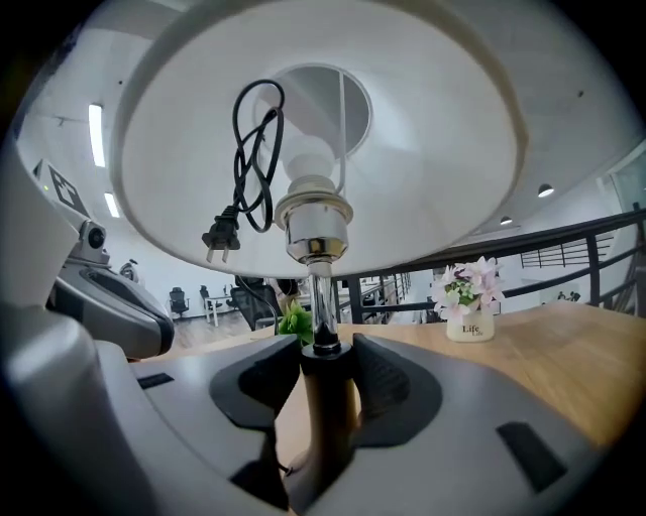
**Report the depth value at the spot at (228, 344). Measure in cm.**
46.2 centimeters

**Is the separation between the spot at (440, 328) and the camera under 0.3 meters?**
Nope

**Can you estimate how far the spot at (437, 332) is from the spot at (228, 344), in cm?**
70.8 centimeters

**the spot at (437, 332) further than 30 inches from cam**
Nope

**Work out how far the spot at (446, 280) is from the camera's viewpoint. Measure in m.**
0.322 meters

